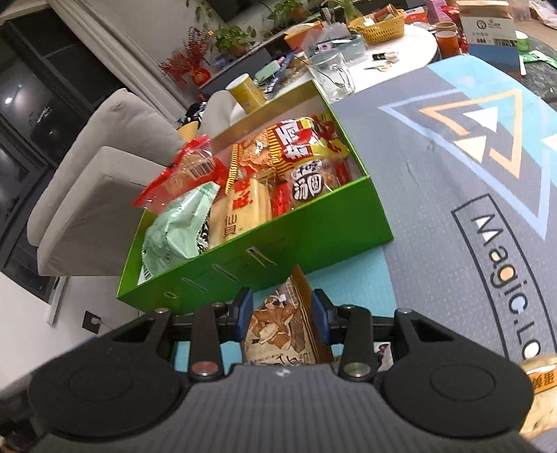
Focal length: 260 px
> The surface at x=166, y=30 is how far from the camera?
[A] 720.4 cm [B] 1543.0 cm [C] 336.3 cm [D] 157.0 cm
D
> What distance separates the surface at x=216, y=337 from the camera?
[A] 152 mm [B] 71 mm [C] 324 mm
B
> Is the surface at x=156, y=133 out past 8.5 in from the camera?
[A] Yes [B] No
A
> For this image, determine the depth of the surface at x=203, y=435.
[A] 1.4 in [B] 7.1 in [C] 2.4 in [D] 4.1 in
A
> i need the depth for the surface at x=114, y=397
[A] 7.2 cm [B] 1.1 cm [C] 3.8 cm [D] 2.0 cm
C
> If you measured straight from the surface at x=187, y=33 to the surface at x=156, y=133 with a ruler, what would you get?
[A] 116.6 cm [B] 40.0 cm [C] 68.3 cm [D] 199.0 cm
D
